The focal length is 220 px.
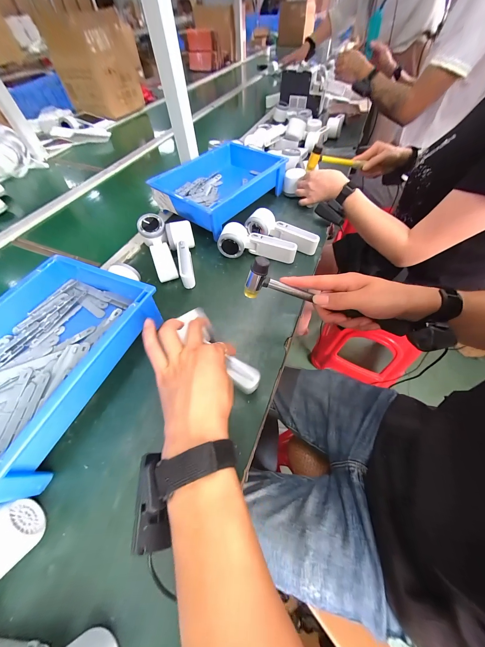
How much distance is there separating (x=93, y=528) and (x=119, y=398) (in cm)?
14.9

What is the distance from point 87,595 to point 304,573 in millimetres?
278

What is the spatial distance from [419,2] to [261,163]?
118.6 centimetres

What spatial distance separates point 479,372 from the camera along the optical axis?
860 millimetres

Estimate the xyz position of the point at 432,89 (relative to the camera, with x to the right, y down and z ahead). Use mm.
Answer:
(615, -756, 718)

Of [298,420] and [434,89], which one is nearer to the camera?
[298,420]

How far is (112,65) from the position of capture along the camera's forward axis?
46.17 inches

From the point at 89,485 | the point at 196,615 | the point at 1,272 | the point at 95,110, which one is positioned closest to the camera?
the point at 196,615

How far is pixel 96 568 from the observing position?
24.1 centimetres

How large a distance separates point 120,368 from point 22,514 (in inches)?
7.24

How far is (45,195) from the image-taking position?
91.3cm

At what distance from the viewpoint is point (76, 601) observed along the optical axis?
0.23 meters

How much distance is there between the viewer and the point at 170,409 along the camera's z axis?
0.718 ft

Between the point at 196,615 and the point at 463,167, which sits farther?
the point at 463,167

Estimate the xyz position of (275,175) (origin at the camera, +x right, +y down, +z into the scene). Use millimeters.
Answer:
(86, -383, 575)

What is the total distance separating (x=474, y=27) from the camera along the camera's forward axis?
1.992ft

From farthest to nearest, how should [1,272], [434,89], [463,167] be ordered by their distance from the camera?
[434,89] → [1,272] → [463,167]

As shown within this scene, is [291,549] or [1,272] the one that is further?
[1,272]

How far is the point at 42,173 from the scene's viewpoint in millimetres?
873

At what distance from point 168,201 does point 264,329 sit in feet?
1.33

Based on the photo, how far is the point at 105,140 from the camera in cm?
103.1

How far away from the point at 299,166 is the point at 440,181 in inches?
13.61

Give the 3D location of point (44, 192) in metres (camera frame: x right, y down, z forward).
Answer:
(-0.807, -0.532, 0.905)
